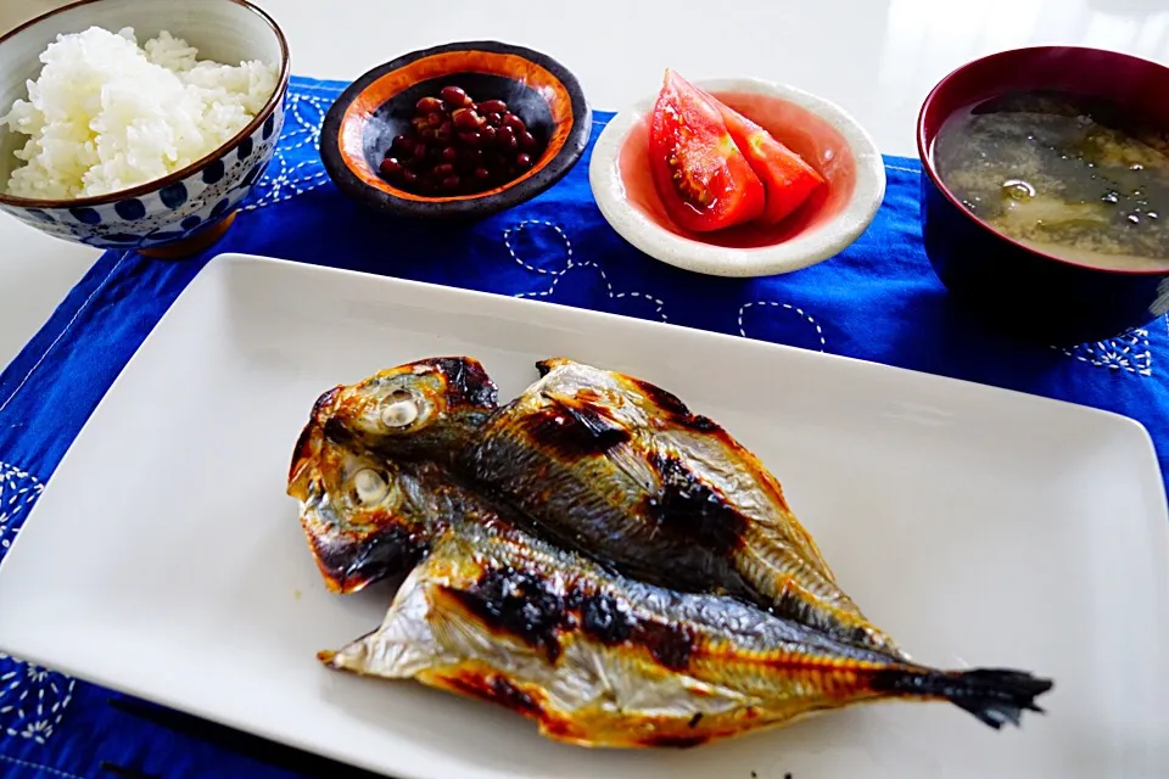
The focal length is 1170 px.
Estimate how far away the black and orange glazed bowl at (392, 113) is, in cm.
45.0
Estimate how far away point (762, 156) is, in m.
0.42
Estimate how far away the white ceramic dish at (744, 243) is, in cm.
39.9
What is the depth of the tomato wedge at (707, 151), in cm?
42.1
